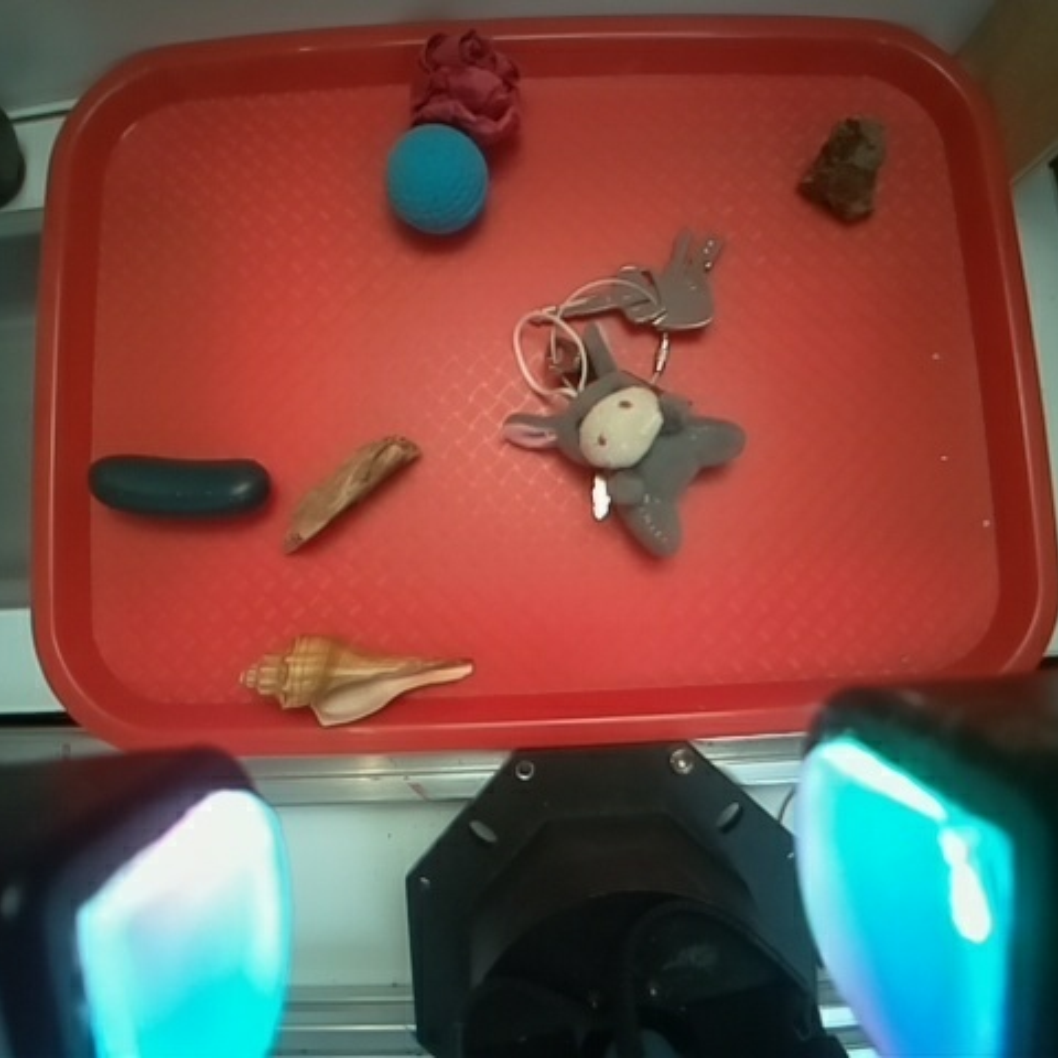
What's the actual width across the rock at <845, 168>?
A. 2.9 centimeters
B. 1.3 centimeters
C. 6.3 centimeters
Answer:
A
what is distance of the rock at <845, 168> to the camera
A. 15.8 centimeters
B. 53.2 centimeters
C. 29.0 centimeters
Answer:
C
